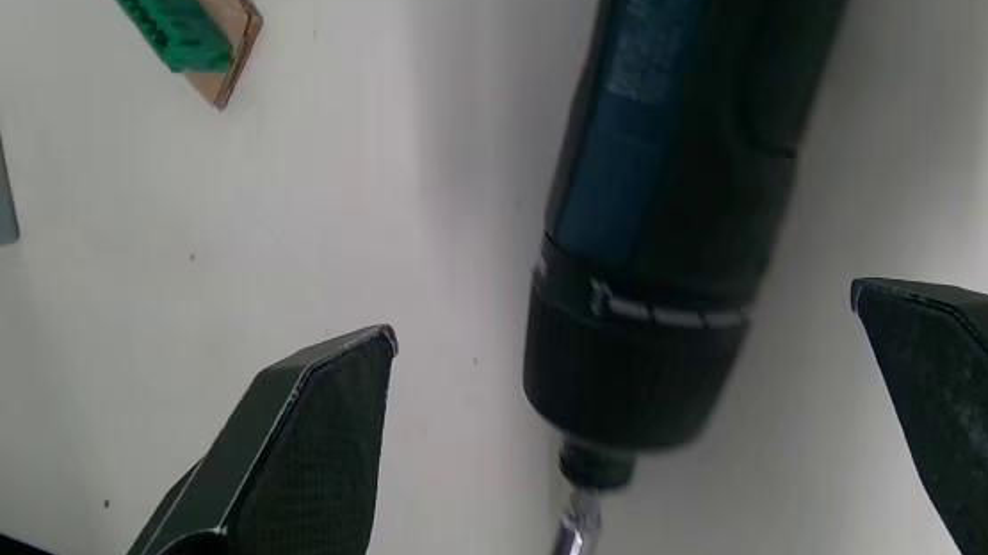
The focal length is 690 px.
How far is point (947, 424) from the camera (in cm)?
8.0
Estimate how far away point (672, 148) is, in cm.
10.5
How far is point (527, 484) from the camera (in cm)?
16.6
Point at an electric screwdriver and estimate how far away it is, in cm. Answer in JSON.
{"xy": [711, 112], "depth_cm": 10.3}
